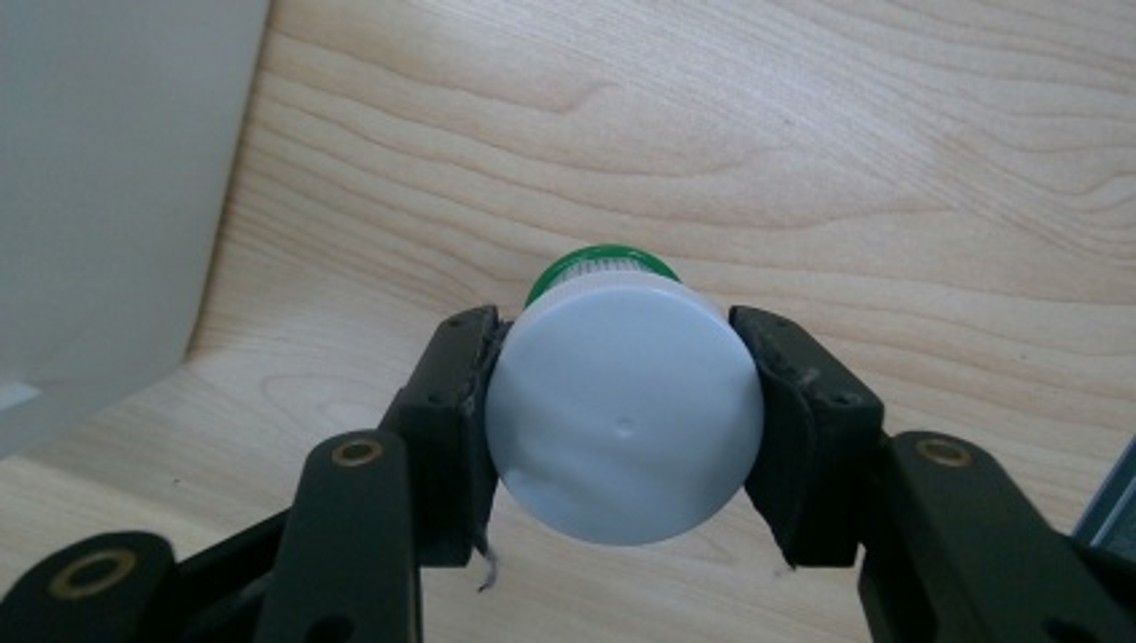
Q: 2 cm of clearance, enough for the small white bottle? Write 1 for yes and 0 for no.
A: 0
